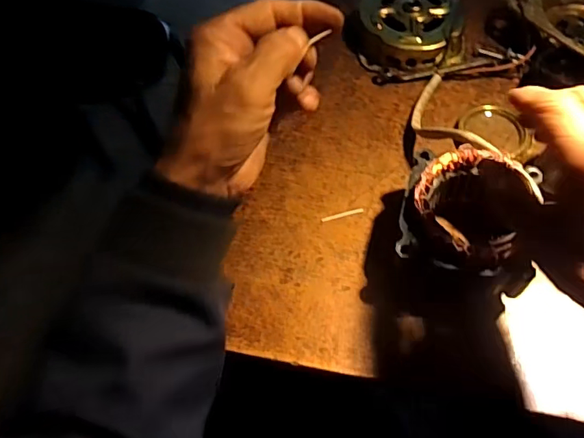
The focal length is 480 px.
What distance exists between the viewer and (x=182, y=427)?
12.60 inches

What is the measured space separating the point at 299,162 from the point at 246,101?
180 millimetres

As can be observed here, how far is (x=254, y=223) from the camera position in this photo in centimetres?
43.0

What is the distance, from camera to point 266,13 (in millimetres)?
305

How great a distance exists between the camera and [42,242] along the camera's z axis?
6.051 ft

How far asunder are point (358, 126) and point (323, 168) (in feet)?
0.195

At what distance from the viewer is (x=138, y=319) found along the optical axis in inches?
11.30

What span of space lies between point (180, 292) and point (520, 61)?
41.0 cm

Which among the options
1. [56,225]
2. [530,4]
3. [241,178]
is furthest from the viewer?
[56,225]

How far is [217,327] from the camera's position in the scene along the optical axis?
323 mm

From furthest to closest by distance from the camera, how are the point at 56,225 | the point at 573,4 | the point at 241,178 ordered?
1. the point at 56,225
2. the point at 573,4
3. the point at 241,178

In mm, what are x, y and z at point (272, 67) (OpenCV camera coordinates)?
(-9, -86, 284)

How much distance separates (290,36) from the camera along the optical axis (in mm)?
299

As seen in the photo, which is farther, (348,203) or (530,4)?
(530,4)

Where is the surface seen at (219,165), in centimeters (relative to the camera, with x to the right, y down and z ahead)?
(-4.0, -3.1, 29.6)

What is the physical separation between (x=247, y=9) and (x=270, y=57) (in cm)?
4.3

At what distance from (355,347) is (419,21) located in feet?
1.111

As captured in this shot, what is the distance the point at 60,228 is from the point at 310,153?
1.684m

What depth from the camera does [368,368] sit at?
35.6 cm

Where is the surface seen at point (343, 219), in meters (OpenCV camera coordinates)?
(0.048, 0.001, 0.422)

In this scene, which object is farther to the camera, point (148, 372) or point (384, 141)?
point (384, 141)

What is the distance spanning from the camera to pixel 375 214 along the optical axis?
421mm
